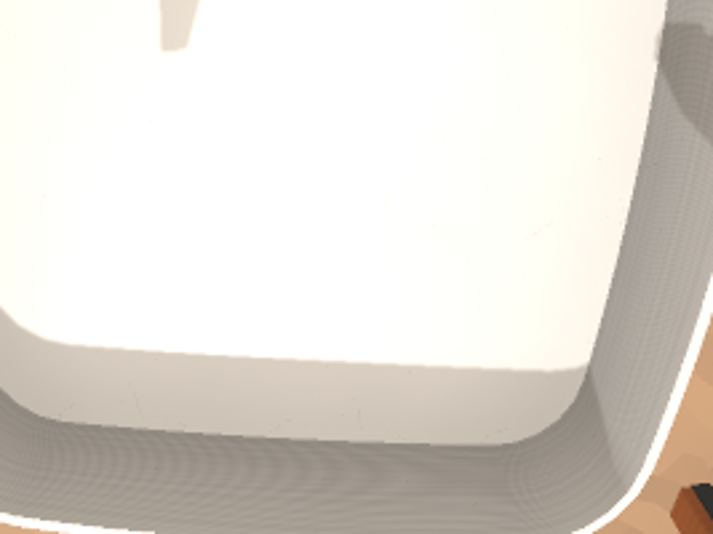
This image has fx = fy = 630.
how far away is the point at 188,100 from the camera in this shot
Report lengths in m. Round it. 0.15 meters
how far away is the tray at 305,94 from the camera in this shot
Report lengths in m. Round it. 0.15 meters
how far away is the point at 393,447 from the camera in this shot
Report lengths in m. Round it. 0.19 meters
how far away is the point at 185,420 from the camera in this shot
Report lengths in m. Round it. 0.18 meters
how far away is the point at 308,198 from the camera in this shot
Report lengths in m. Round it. 0.16 meters
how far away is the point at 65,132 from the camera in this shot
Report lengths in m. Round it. 0.15 meters
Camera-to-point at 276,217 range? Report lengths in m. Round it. 0.16 meters
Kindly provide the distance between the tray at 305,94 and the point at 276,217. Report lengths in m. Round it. 0.03 meters
